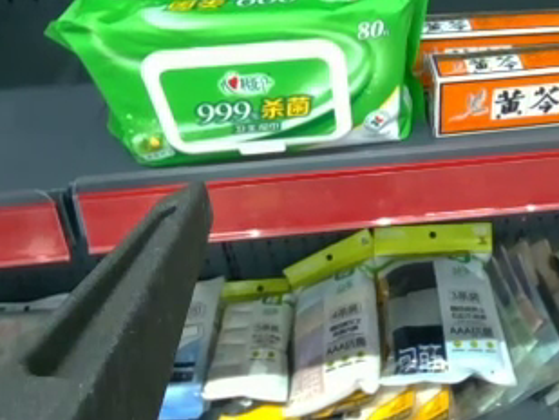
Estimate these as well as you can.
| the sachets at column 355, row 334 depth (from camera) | 778 mm |
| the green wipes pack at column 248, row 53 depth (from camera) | 361 mm |
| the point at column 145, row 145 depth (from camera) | 417 mm |
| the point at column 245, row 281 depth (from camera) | 883 mm |
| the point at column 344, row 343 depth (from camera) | 778 mm |
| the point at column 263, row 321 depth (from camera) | 830 mm |
